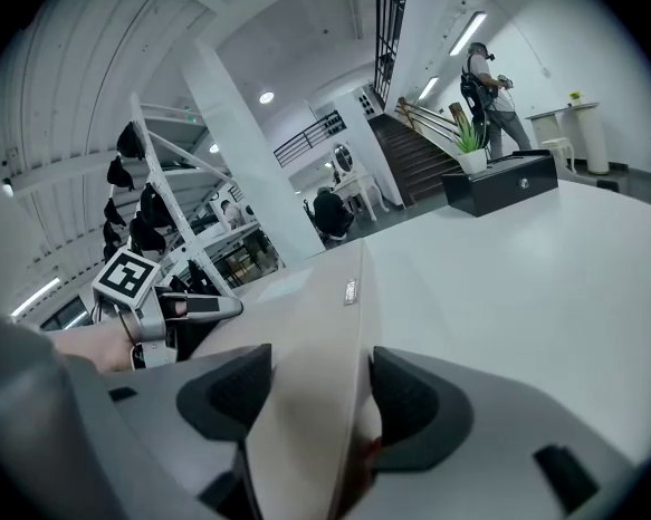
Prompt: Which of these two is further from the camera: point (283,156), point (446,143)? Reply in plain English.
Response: The farther one is point (283,156).

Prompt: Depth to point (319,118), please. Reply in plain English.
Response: It's about 493 centimetres away.

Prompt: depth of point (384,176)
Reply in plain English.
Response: The camera is 267 centimetres from point (384,176).

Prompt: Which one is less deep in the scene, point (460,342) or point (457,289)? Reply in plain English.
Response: Point (460,342) is in front.

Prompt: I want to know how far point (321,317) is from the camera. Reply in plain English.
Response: Looks like 12 centimetres.

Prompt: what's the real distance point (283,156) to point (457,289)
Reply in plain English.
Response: The distance is about 635 centimetres.

